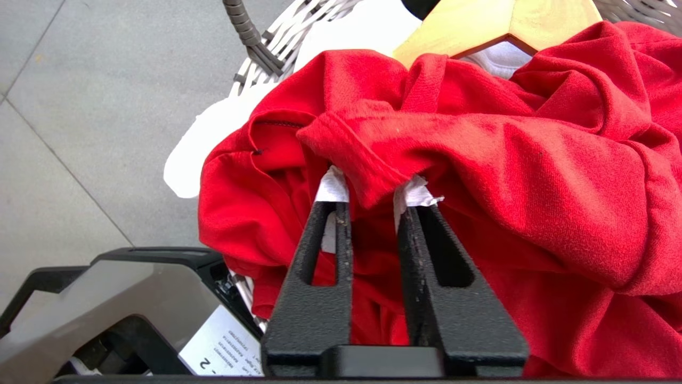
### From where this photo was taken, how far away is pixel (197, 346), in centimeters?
Roughly 35.9 cm

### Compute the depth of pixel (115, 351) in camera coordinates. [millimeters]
Roughly 403 mm

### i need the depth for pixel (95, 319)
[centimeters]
Roughly 38.9 cm

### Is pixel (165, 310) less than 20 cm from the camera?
No

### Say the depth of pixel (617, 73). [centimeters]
Roughly 15.5 cm

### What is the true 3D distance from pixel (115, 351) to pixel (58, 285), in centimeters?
Roughly 10.6 cm

